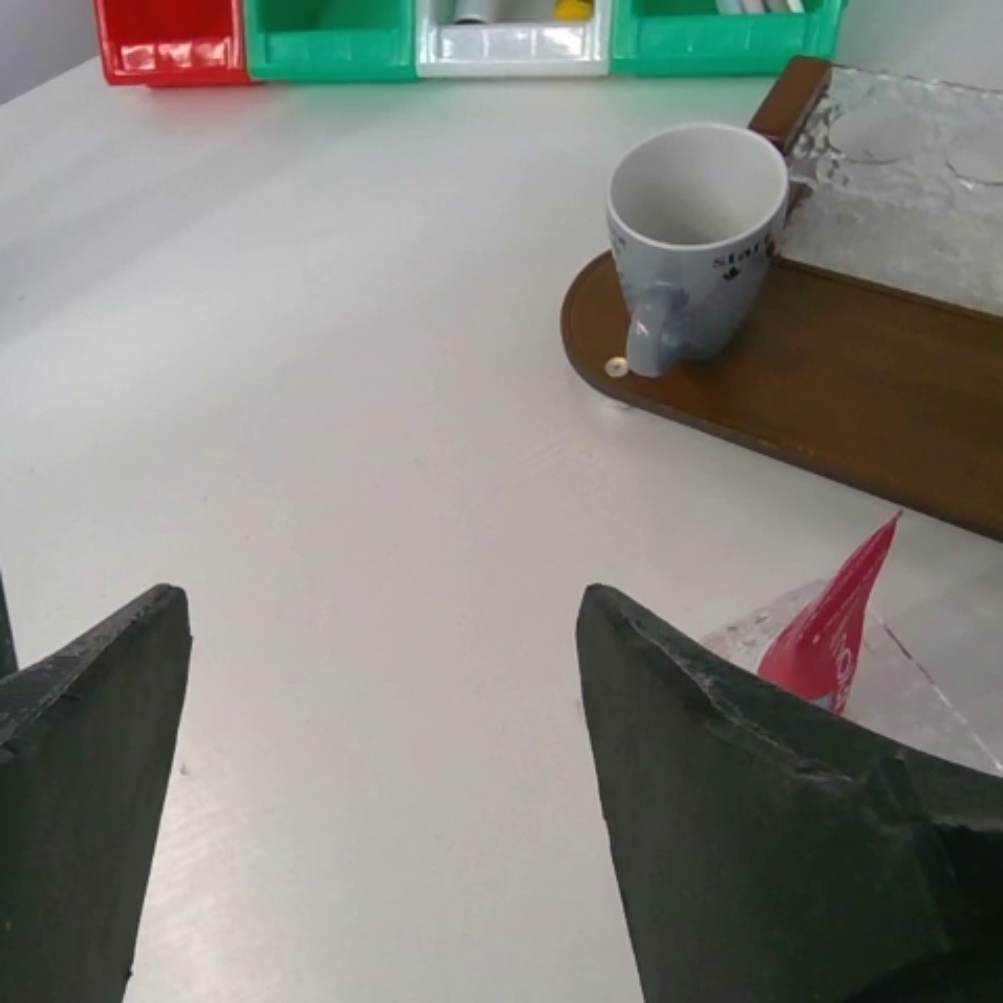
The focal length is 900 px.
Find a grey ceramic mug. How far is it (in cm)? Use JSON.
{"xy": [696, 189], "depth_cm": 37.7}
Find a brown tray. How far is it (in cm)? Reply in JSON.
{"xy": [930, 402], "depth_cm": 38.0}
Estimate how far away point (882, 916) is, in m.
0.059
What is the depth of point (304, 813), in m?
0.385
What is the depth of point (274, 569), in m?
0.448
